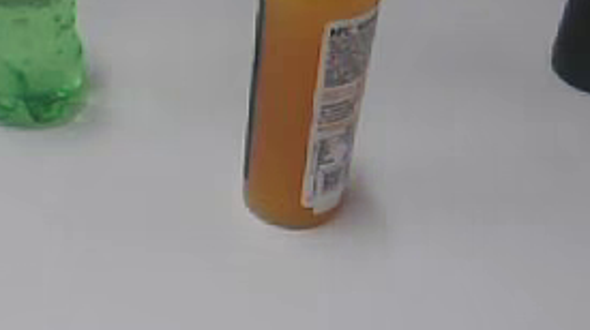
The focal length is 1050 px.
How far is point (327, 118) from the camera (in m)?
0.473
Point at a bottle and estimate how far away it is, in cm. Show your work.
Location: (314, 84)
Endpoints: (258, 13), (375, 34)
Size in pixels = √((375 − 258)² + (34 − 13)²) = 119 px
Actual size ≈ 5.0 cm
Depth = focal length × actual size / size in pixels = 1050 × 5.0 / 119 = 44.1 cm
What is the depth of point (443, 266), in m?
0.510
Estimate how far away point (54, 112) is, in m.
0.573
